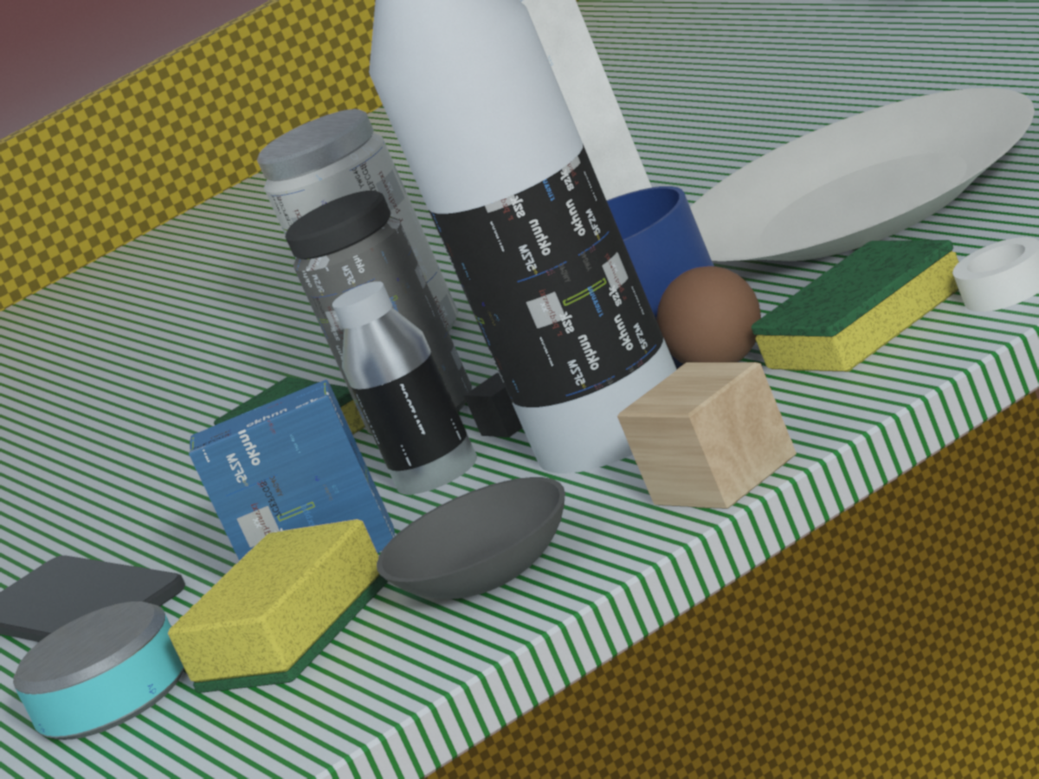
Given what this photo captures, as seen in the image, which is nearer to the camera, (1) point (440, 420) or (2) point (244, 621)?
(2) point (244, 621)

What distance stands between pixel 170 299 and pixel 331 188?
1.417 feet

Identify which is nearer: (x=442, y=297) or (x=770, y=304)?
(x=770, y=304)

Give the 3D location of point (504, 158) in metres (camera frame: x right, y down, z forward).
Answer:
(-0.008, -0.117, 1.580)

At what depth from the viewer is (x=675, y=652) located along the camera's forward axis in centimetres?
280.4

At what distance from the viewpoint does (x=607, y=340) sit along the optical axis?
1617 millimetres

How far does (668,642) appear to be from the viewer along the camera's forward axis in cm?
279.9

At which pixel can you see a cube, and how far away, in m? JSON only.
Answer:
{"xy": [706, 434], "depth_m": 1.505}

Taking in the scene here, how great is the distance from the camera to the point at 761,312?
1.76 metres

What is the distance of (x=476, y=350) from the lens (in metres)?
1.90

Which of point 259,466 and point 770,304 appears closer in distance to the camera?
point 259,466

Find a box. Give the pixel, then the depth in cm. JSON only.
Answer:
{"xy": [287, 471], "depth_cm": 163.1}

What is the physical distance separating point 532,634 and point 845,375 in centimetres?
25.2

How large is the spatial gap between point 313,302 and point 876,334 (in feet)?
1.12

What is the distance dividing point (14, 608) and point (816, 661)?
4.078 feet

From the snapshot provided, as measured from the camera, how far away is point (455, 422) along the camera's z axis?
5.605ft

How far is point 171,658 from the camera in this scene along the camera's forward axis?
158.6 centimetres

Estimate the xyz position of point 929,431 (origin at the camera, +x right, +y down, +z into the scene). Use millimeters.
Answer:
(204, 21, 1551)

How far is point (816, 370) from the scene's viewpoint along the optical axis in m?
1.64
